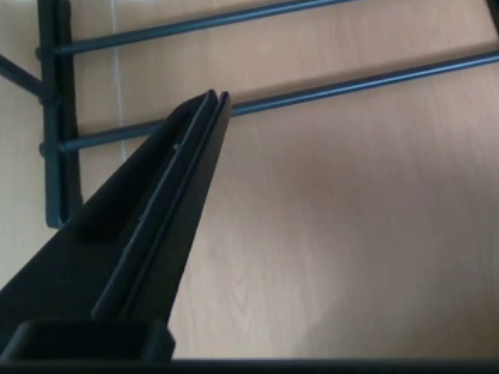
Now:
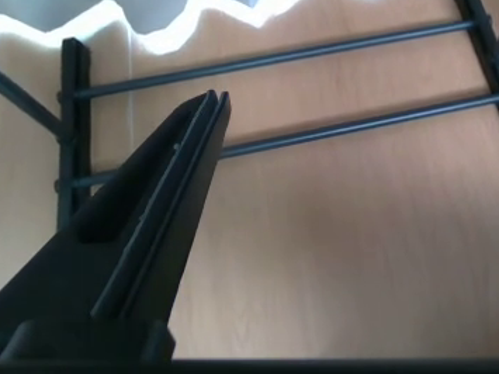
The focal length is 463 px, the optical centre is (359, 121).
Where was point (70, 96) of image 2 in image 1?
[51, 52]
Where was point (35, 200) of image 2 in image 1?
[22, 163]
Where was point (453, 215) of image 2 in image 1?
[459, 180]
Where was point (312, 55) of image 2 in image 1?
[310, 5]
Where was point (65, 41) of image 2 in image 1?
out of view
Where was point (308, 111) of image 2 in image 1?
[306, 68]
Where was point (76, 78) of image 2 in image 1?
[55, 31]
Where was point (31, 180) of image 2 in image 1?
[16, 142]
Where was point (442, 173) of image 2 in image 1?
[448, 135]
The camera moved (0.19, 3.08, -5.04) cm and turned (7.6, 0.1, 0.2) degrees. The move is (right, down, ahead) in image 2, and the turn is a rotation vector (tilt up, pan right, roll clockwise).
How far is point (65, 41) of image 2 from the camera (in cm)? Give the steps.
Match in image 1: out of view, so can't triangulate
Depth by eye ≈ 84.1 cm
